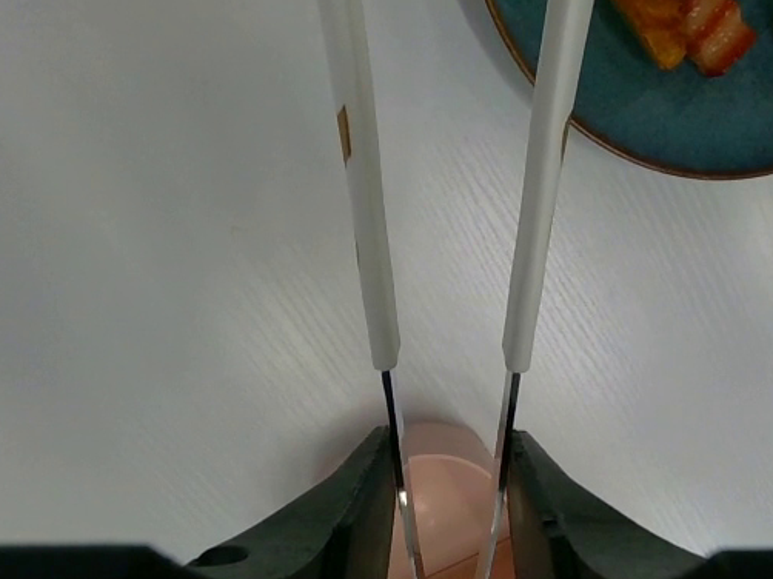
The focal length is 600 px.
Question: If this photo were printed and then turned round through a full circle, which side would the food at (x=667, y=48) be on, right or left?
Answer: Right

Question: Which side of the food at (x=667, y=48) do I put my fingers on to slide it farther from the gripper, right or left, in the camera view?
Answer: Left

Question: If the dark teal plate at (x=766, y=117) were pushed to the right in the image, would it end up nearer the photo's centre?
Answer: No

